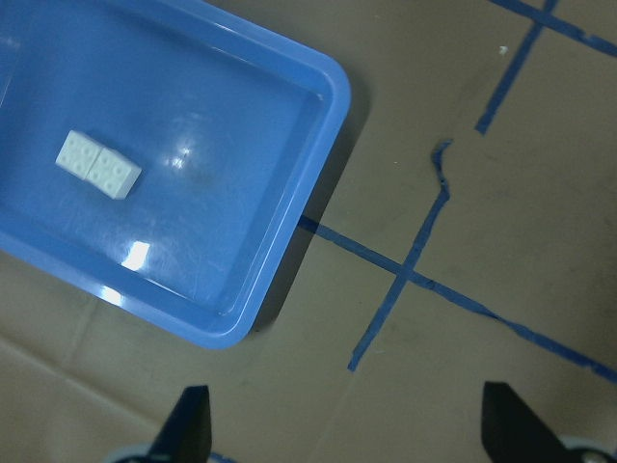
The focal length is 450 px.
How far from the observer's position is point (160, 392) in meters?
0.427

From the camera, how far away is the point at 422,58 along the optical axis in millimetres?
377

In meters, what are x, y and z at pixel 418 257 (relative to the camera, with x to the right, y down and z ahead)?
(0.094, 0.022, 0.389)

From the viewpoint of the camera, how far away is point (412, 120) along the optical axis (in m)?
0.382

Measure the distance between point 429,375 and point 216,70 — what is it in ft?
1.080

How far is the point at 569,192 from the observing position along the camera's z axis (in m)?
0.371

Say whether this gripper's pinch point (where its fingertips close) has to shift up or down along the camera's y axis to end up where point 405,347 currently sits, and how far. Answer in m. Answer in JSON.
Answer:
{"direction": "down", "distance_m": 0.045}

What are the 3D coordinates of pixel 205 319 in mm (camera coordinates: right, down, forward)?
(-94, 79, 401)

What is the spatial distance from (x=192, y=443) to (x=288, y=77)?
327 mm

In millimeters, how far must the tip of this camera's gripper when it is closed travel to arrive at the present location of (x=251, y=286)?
232

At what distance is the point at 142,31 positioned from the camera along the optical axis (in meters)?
0.405

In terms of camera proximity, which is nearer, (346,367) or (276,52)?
(276,52)

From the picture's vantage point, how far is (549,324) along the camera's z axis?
0.380 metres

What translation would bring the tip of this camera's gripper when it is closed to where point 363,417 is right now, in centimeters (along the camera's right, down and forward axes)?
(3.6, 11.0, 24.4)

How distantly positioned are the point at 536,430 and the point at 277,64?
33.8cm

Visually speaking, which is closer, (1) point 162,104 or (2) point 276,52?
(2) point 276,52

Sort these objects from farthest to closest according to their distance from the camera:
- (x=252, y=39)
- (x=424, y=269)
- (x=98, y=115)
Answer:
(x=98, y=115)
(x=424, y=269)
(x=252, y=39)

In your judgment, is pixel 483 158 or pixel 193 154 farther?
pixel 193 154

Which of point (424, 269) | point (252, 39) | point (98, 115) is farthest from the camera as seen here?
point (98, 115)

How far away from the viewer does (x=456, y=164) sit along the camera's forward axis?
380mm

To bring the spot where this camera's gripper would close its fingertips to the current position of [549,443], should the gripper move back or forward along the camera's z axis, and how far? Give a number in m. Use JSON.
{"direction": "back", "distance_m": 0.050}

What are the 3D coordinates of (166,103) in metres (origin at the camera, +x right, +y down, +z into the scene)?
(-0.131, -0.116, 0.407)

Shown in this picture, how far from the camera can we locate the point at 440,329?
15.38 inches

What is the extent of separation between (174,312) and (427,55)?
0.310 m

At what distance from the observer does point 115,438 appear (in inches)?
17.21

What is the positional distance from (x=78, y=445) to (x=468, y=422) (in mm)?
374

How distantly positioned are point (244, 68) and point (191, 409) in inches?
13.06
